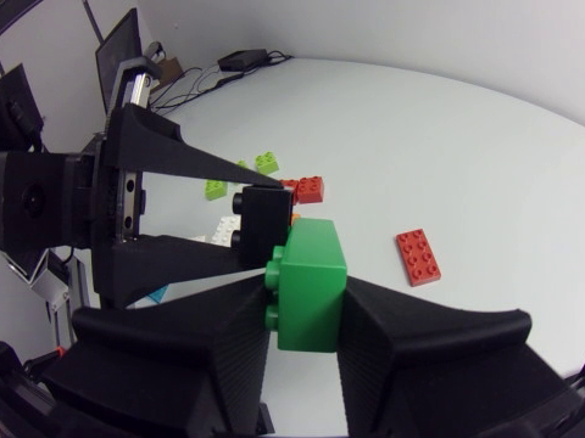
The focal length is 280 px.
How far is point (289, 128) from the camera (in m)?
0.54
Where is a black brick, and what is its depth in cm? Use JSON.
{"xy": [262, 225], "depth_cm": 10.6}
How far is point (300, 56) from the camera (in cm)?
91.8
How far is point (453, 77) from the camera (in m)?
0.56
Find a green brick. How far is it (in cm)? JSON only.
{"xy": [307, 286], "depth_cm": 7.7}
